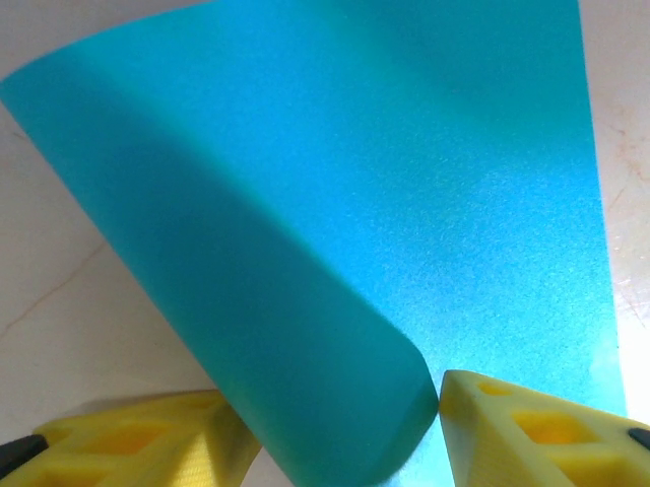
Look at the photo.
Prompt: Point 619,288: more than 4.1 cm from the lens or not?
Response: Yes.

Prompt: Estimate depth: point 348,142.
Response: 6.8 cm.

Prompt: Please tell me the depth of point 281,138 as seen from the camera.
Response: 6.4 cm.

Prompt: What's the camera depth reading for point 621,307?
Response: 10.5 cm.

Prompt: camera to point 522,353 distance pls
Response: 9.8 cm.

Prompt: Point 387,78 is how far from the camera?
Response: 6.9 cm.

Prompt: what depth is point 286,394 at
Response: 7.3 cm.

